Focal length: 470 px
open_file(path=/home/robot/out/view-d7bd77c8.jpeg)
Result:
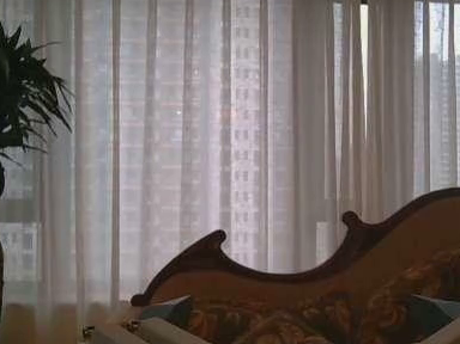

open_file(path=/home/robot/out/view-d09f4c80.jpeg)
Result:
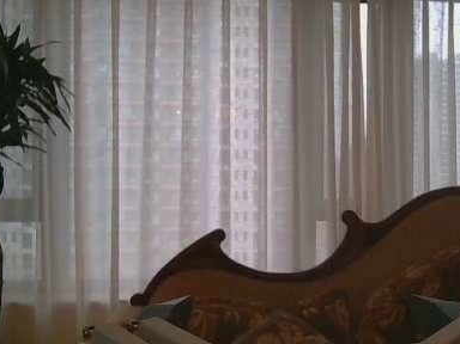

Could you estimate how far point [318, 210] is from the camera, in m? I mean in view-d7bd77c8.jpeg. 2.58 meters
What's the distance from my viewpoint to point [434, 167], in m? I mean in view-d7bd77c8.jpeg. 2.63 meters
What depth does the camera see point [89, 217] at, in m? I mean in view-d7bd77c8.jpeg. 2.54 meters
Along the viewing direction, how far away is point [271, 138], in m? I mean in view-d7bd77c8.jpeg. 2.59 meters
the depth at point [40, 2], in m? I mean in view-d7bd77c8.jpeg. 2.61 meters
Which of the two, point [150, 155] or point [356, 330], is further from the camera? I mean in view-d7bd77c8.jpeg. Point [150, 155]
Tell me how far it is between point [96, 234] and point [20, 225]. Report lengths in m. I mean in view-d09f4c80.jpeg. 0.39 meters
